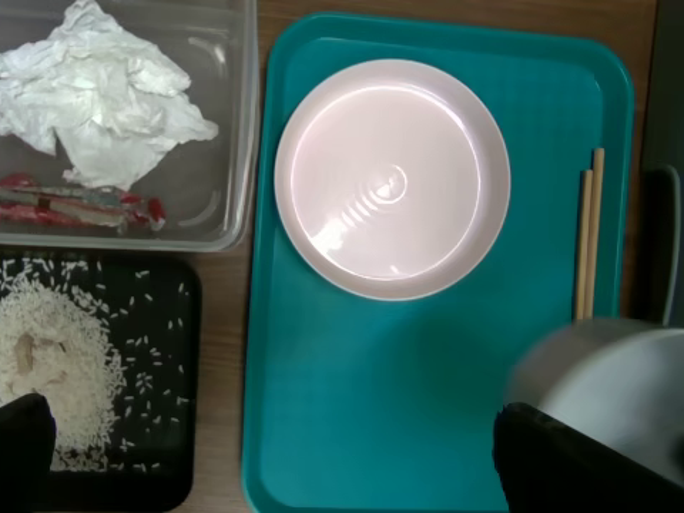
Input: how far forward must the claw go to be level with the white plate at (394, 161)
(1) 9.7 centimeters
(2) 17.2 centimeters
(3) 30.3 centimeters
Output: 3
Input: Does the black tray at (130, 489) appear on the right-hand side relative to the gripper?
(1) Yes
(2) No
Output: 2
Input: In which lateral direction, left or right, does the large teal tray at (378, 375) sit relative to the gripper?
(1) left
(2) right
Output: 2
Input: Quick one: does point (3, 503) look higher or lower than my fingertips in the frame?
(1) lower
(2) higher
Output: 1
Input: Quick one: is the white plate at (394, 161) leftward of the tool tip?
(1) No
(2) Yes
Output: 1
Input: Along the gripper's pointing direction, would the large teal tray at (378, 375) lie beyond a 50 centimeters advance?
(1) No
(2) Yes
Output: 1
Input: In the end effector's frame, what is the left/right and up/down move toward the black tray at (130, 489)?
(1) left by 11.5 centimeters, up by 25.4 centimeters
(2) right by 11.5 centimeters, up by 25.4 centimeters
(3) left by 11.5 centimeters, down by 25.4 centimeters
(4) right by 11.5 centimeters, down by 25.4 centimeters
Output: 3
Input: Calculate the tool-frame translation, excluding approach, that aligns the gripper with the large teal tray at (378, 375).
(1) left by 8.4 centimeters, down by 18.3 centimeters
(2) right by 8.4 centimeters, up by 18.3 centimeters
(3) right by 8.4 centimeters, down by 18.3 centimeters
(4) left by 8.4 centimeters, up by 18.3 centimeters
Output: 3
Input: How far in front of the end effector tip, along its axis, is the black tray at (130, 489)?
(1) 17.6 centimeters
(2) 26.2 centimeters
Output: 1
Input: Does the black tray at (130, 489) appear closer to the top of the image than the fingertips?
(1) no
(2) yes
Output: 1
